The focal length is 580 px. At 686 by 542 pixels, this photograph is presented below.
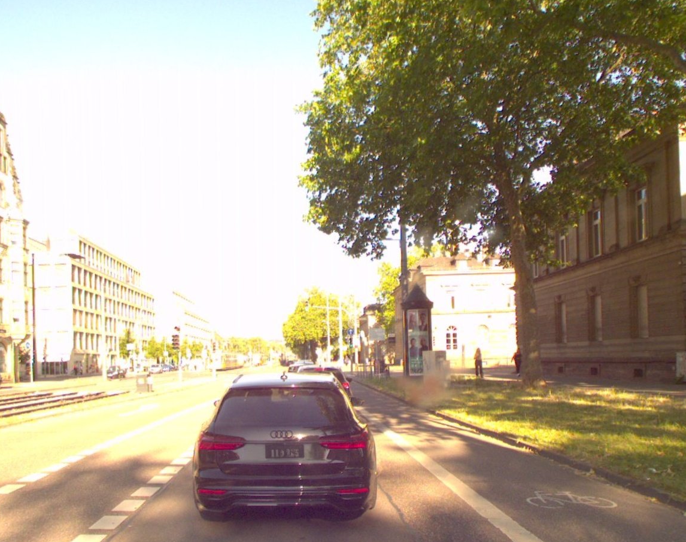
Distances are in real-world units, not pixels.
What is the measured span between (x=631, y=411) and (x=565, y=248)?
797 inches

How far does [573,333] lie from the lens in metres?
30.2

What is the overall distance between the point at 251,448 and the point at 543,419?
9.35 m

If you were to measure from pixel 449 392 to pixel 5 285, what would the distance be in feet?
148

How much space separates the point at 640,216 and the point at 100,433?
75.1ft

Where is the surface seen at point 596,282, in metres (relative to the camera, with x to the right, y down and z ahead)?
(11.40, 0.74, 28.15)

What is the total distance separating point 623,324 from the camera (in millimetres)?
25869

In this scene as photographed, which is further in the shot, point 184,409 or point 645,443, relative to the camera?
point 184,409

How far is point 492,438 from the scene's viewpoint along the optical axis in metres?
11.4

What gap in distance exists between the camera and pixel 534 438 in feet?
33.5

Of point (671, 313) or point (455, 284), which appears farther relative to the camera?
point (455, 284)

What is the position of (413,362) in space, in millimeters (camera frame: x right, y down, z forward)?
(3514, 4857, 30359)

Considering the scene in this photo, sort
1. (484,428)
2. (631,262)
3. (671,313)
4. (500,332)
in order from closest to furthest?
1. (484,428)
2. (671,313)
3. (631,262)
4. (500,332)

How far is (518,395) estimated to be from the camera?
18910mm

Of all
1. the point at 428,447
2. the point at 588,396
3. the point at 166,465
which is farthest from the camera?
the point at 588,396

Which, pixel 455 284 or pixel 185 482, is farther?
pixel 455 284

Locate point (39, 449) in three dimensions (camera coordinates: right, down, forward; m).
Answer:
(-5.32, 3.07, 9.30)

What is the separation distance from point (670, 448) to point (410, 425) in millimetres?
6332

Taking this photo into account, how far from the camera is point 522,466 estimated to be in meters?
8.21

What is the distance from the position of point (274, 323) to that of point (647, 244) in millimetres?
44012

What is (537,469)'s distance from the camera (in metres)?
7.99

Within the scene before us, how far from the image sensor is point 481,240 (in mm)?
23701

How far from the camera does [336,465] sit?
510 centimetres
